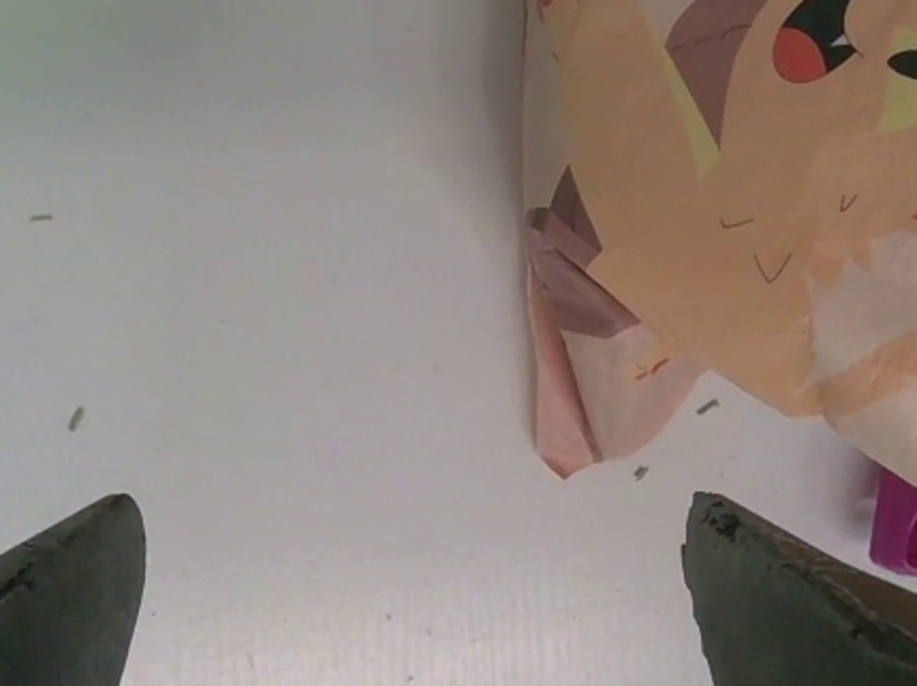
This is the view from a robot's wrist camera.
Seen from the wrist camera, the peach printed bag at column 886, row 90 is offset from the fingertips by 12.0 centimetres to the right.
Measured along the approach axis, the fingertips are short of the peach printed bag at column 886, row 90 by 12.8 centimetres.
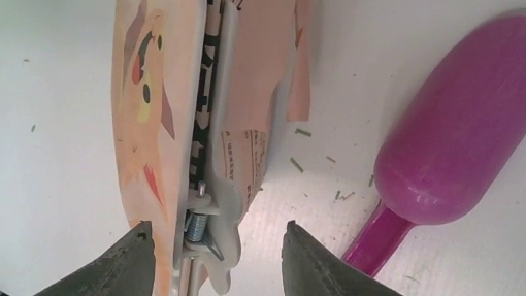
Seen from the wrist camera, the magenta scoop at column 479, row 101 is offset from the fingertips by 12.9 centimetres to the right.
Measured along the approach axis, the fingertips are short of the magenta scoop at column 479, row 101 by 8.7 centimetres.
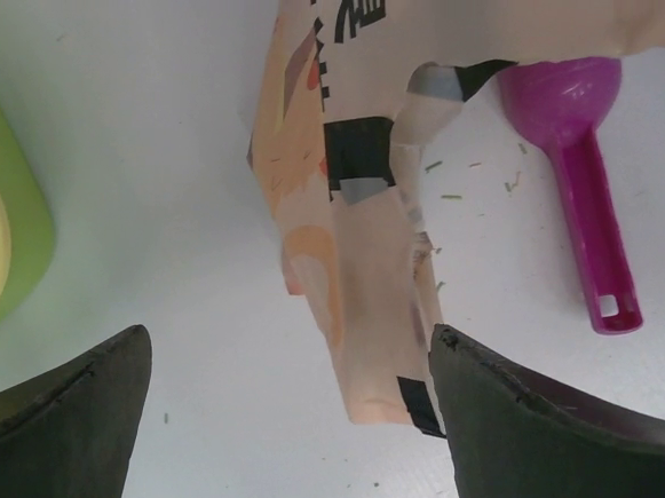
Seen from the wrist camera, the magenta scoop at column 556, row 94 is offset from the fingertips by 14.3 centimetres to the right.
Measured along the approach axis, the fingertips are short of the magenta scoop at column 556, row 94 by 16.1 centimetres.
